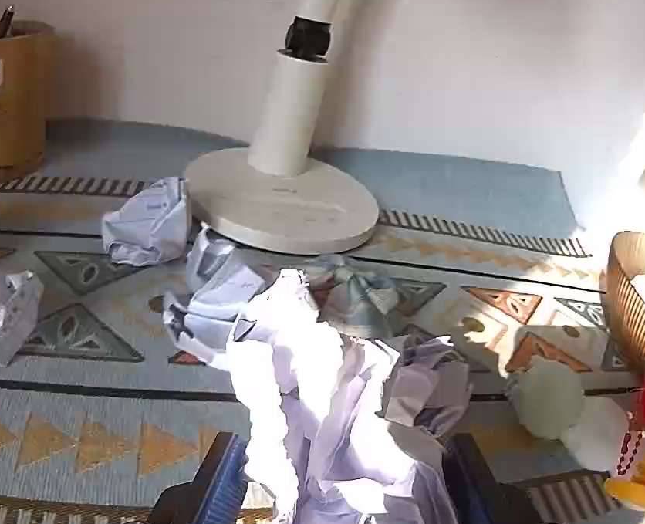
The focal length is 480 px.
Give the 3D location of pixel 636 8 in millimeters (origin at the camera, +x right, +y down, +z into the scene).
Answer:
(354, -310, 404)

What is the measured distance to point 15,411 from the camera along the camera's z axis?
0.556ft

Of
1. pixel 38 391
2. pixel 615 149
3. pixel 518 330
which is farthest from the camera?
pixel 615 149

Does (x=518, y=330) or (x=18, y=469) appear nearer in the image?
(x=18, y=469)

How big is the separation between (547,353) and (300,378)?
0.26m

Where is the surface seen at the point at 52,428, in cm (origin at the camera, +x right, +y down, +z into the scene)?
(-11.6, 6.7, 16.9)

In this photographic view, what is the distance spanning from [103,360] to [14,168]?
0.729 feet

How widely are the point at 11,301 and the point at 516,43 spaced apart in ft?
1.58

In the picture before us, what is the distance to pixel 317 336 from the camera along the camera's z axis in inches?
4.41

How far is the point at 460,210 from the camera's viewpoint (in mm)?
464

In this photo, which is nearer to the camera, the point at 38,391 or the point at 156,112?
the point at 38,391

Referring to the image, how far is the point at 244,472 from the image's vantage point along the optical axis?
98 millimetres

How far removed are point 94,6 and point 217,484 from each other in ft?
1.38

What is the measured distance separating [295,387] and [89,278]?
7.77 inches

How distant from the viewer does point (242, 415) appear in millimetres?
204

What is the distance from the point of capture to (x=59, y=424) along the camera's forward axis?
17.2cm

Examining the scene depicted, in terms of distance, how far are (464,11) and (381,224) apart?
0.23 meters

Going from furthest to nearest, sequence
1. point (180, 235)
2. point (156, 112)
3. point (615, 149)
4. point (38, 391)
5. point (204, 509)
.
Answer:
point (615, 149) → point (156, 112) → point (180, 235) → point (38, 391) → point (204, 509)

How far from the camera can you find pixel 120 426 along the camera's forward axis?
181 millimetres

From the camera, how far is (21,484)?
14.4cm

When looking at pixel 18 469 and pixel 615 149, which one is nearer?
pixel 18 469

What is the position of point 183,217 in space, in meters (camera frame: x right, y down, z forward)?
(-0.084, -0.028, 0.280)

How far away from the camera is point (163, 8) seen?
14.26 inches
